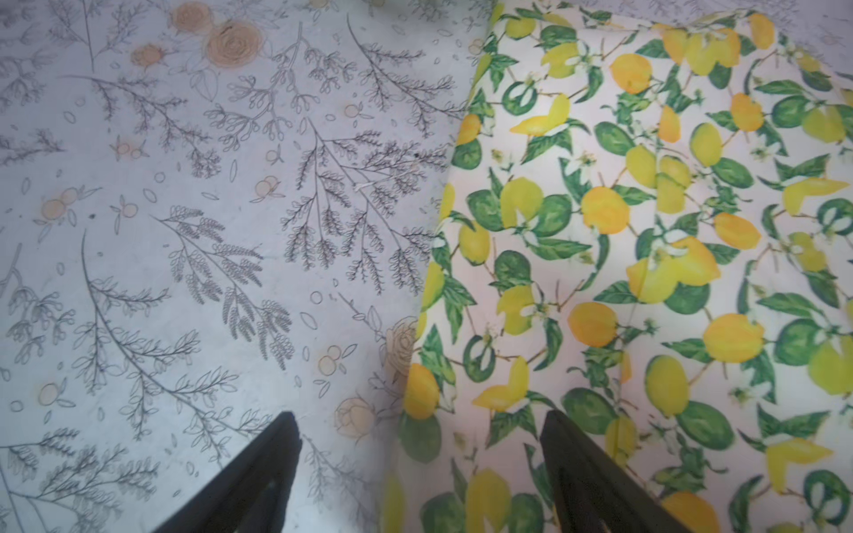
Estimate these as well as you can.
Question: Does the direction the gripper faces take it within 4.9 cm of the lemon-print skirt near (638, 293)? Return a boolean.
Answer: false

Question: From the tips of the fingers, how far forward along the approach axis is the lemon-print skirt near (638, 293)?
Answer: Close to 6.3 cm.

